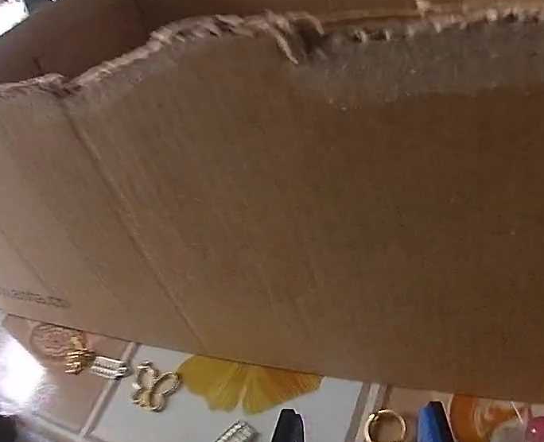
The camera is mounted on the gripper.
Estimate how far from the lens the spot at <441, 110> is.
around 2.8 in
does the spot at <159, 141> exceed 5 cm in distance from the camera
yes
